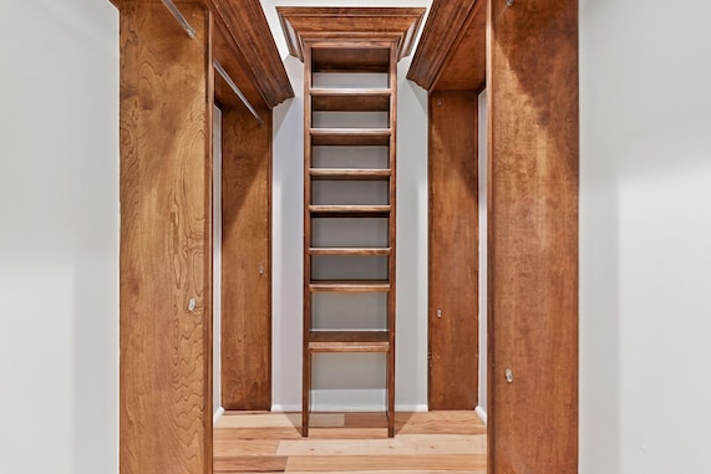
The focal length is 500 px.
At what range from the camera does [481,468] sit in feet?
8.01

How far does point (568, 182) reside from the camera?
1.59 metres

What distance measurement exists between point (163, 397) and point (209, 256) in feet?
1.57

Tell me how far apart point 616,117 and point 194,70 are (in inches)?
50.9

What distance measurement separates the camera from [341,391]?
325 centimetres

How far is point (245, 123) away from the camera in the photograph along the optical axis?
3.18 m

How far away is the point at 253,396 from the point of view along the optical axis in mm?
3223

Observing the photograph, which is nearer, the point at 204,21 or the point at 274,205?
the point at 204,21

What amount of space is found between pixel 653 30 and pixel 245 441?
8.64ft

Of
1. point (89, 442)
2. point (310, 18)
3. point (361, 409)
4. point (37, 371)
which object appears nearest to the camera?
point (37, 371)

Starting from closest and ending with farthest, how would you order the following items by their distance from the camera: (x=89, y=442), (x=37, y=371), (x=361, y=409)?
(x=37, y=371), (x=89, y=442), (x=361, y=409)

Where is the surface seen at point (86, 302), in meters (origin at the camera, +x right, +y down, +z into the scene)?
(-0.77, 0.19, 1.40)

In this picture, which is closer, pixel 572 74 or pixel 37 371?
pixel 37 371

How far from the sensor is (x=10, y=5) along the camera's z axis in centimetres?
107

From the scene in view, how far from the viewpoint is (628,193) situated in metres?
1.35

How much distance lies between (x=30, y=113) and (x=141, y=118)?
1.53ft

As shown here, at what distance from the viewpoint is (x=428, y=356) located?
10.6 feet

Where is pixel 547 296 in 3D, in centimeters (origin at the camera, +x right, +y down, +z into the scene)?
(61, 19, 160)

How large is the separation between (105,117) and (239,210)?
170cm

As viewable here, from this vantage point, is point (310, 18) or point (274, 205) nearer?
point (310, 18)

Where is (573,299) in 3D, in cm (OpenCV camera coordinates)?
(70, 20, 160)

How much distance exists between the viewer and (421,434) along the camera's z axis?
2.86 m

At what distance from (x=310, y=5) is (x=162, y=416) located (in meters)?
2.51
